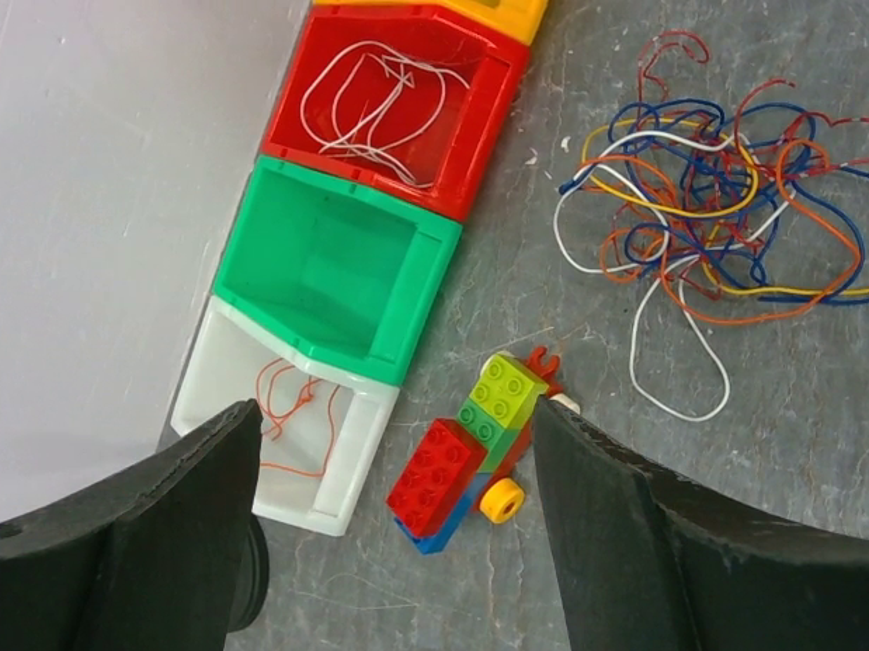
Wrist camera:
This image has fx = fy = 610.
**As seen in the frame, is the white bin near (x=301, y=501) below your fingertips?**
yes

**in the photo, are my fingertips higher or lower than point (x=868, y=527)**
higher

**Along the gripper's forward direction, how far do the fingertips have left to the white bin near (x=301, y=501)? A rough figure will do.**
around 11cm

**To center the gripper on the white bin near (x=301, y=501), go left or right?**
left

